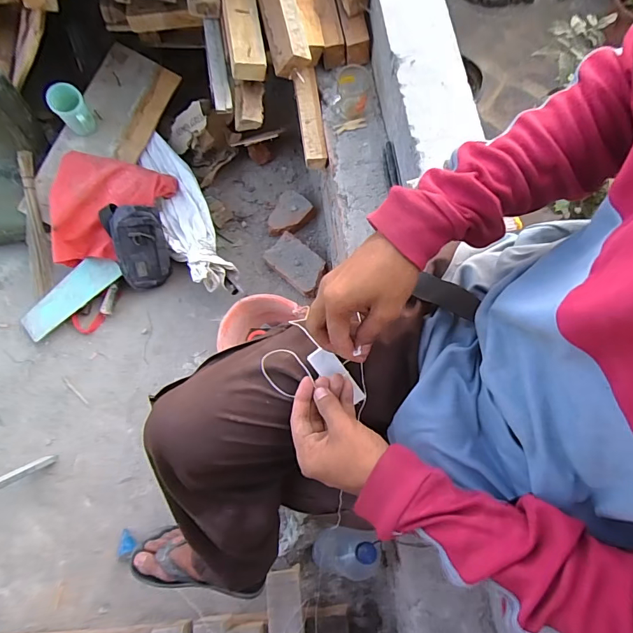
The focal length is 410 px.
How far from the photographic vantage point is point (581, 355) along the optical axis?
0.248m

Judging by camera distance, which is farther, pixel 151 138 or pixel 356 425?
pixel 151 138

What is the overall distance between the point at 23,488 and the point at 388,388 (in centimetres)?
113.5

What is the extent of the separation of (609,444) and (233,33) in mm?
964

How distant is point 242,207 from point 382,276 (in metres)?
1.048

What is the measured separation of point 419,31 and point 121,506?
1.245 metres

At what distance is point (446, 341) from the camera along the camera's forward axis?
1.290 ft

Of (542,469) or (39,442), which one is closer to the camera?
(542,469)

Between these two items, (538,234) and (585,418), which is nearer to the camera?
(585,418)

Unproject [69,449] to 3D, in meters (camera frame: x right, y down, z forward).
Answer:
(-0.654, 0.352, 1.101)

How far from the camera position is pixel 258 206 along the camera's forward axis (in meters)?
1.277

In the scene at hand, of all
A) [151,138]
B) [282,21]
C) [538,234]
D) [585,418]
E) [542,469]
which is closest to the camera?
[585,418]

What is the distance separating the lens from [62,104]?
3.624ft

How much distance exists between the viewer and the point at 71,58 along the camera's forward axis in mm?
1465

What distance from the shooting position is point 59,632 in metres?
0.964

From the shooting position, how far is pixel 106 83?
1.256 meters

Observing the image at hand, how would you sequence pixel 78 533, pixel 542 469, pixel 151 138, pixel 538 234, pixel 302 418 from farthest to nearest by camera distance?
pixel 151 138
pixel 78 533
pixel 538 234
pixel 302 418
pixel 542 469

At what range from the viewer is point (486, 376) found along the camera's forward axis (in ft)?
1.059

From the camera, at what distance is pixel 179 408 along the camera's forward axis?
1.298 ft

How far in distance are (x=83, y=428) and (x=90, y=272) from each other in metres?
0.429

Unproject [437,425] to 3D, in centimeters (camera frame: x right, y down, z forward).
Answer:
(10.7, 9.6, 36.1)

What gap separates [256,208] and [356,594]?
1.060 m

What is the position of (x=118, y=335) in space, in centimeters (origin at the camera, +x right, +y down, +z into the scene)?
(-56.4, 5.3, 118.0)
